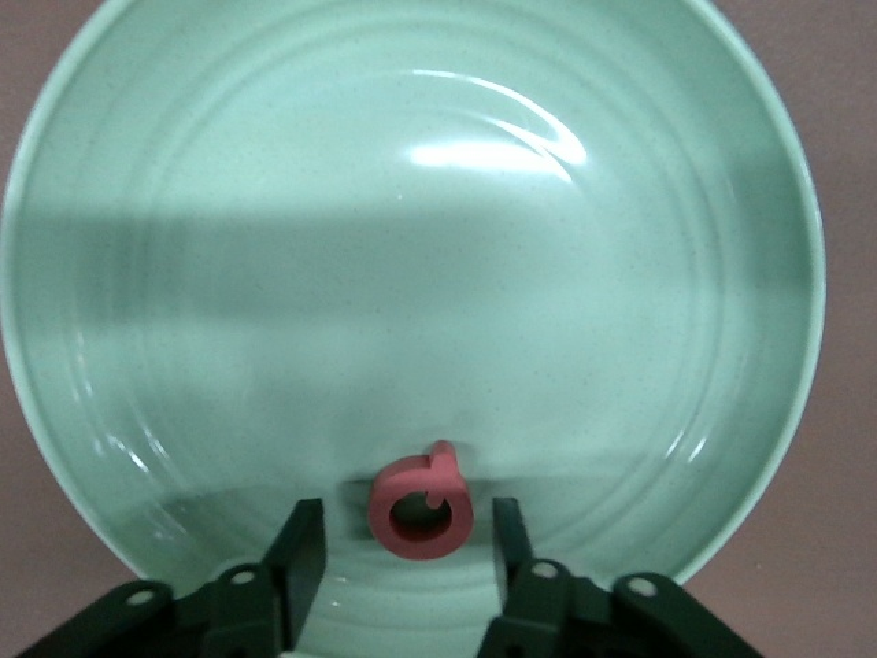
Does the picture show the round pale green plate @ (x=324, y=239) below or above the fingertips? Above.
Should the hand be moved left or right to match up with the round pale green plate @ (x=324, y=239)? Left.
